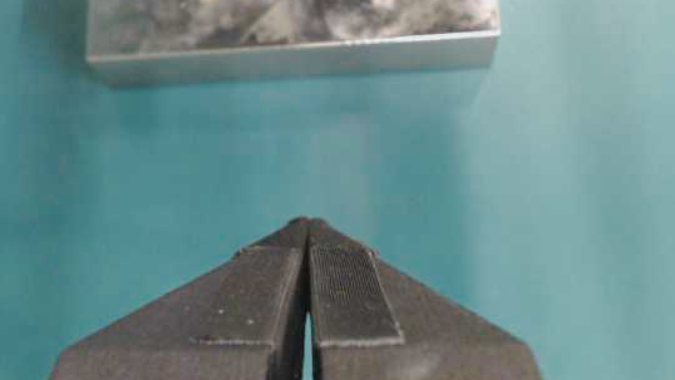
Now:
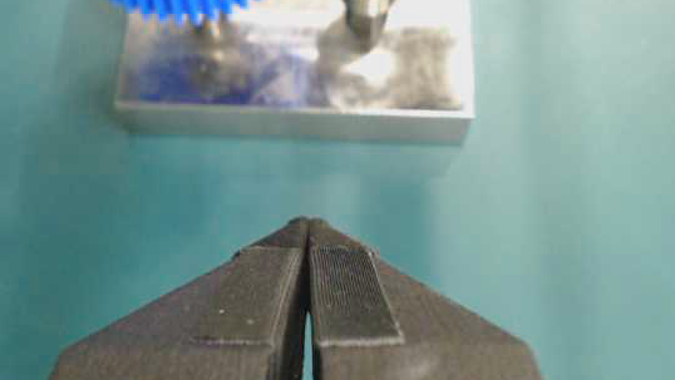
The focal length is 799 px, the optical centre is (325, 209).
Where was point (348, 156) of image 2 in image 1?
[358, 92]
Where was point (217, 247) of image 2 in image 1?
[218, 211]
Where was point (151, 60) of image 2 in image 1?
[121, 2]
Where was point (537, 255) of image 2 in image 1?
[585, 191]
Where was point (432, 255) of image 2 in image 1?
[462, 200]
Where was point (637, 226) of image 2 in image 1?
out of view
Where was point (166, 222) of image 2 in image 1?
[159, 187]
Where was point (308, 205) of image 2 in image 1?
[316, 153]
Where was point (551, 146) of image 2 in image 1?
[594, 59]
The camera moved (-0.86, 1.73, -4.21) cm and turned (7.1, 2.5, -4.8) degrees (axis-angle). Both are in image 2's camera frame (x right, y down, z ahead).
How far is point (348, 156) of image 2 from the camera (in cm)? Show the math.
Same point in image 1: (358, 92)
Lens distortion: small
Without the rotation = (358, 92) rotated by (-7.1, -2.5, 4.8) degrees = (328, 193)
Shift in y = 193 − 156 = 37 px
Pixels from centre = 193 − 209 = -16 px
Depth = (focal length × move down − pixels from centre × move ahead) ÷ shift = (799 × 1.73 − (-16) × (-4.21)) ÷ 37 = (1382.27 − 67.36) ÷ 37 = 1314.91 ÷ 37 = 35.5 cm
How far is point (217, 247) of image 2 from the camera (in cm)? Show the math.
Same point in image 1: (218, 211)
Lens distortion: small
Without the rotation = (218, 211) rotated by (-7.1, -2.5, 4.8) degrees = (177, 300)
Shift in y = 300 − 247 = 53 px
Pixels from centre = 300 − 209 = 91 px
Depth = (focal length × move down − pixels from centre × move ahead) ÷ shift = (799 × 1.73 − 91 × (-4.21)) ÷ 53 = (1382.27 − (-383.11)) ÷ 53 = 1765.38 ÷ 53 = 33.3 cm
